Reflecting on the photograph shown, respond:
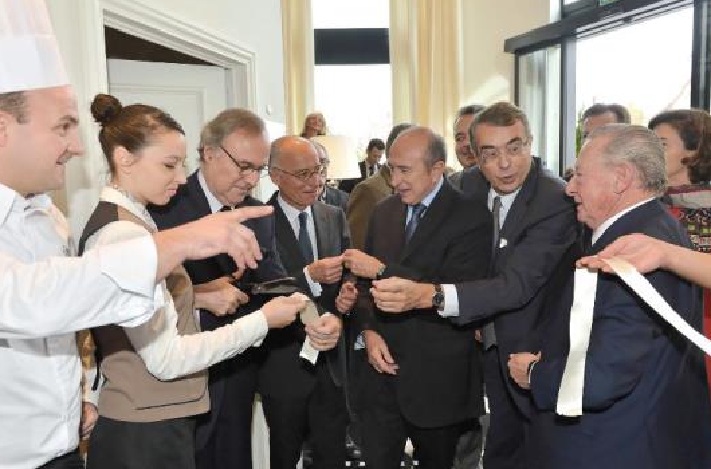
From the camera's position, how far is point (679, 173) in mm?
2588

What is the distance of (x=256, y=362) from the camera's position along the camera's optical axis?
2499 mm

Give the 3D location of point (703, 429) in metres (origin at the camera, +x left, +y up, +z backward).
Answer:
(-1.00, -0.56, -1.72)

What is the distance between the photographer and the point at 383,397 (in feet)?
8.08

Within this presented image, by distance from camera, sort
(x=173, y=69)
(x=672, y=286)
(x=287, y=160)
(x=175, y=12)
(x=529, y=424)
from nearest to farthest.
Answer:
(x=672, y=286) < (x=529, y=424) < (x=287, y=160) < (x=175, y=12) < (x=173, y=69)

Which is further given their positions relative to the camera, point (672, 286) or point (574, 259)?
point (574, 259)

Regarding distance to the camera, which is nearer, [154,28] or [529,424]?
[529,424]

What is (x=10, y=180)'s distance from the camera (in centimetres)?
121

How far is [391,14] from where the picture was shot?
731 centimetres

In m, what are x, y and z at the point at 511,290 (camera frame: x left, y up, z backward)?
(-0.59, -0.21, -2.27)

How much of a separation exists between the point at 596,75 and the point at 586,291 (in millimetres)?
5434

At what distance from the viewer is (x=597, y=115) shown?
3.55 meters

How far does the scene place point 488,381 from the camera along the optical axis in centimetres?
256

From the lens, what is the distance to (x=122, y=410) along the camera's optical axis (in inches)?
64.1

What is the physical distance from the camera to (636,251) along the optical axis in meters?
1.46

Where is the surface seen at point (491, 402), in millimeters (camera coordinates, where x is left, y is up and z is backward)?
(-576, -713, -2533)

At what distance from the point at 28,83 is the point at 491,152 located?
1.72 m

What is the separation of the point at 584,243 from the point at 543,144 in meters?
4.97

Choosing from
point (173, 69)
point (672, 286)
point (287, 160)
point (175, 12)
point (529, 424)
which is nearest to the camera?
point (672, 286)

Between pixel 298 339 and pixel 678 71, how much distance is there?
4.39 meters

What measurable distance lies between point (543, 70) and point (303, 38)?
110 inches

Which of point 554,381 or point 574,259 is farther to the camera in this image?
point 574,259

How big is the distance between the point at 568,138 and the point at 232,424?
5494 millimetres
